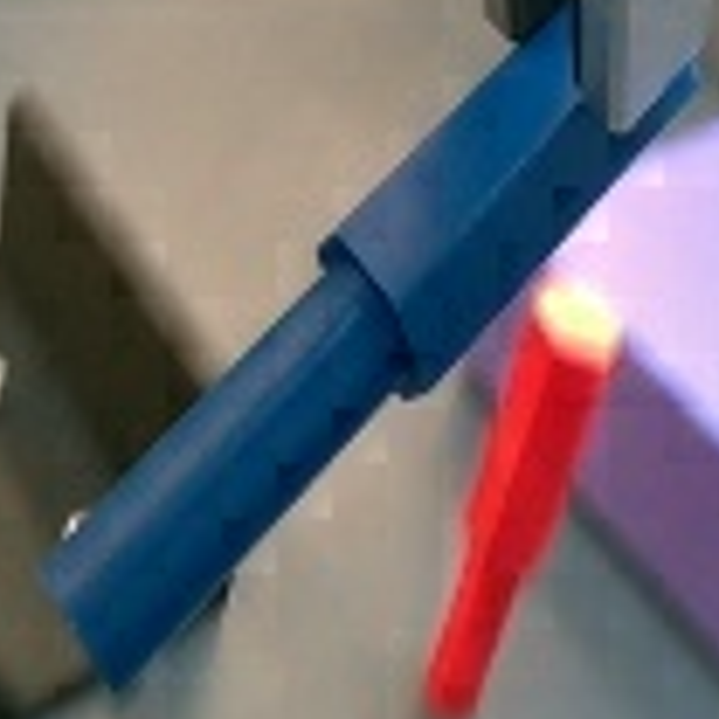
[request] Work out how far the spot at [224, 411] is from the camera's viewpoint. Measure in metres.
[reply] 0.135 metres
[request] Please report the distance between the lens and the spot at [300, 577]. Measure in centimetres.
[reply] 31.5 centimetres
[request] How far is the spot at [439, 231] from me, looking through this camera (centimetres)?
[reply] 14.1 centimetres
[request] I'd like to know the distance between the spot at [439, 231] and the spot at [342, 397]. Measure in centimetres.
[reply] 2.0 centimetres
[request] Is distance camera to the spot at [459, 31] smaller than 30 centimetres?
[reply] nope
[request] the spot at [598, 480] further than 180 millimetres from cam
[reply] yep
